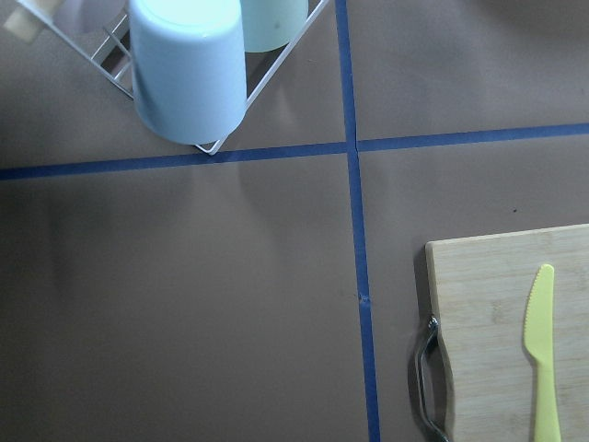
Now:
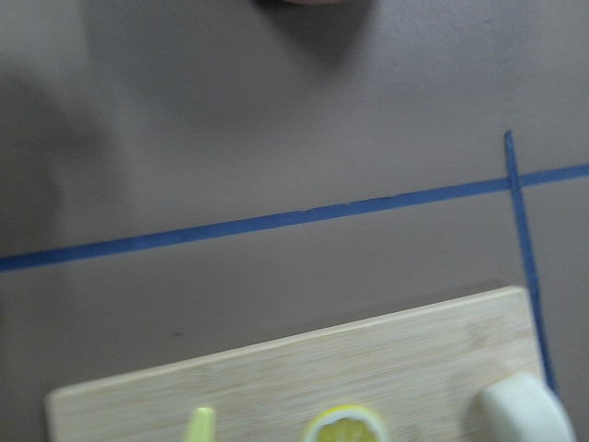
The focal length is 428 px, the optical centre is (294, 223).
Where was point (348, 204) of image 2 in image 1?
out of view
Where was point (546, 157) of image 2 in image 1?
out of view
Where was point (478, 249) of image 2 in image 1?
out of view
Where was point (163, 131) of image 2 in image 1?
[511, 48]
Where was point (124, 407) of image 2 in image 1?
[486, 257]
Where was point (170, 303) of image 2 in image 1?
[512, 185]
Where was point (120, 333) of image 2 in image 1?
[472, 205]
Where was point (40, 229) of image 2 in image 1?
[416, 119]
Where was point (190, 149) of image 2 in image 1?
[531, 64]
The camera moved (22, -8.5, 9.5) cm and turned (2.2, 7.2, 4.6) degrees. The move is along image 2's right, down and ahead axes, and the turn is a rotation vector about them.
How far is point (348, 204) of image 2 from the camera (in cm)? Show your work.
In image 1: out of view, so can't triangulate
Depth ≈ 31.3 cm
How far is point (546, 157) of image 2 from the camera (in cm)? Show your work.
In image 1: out of view, so can't triangulate
Depth ≈ 33.4 cm
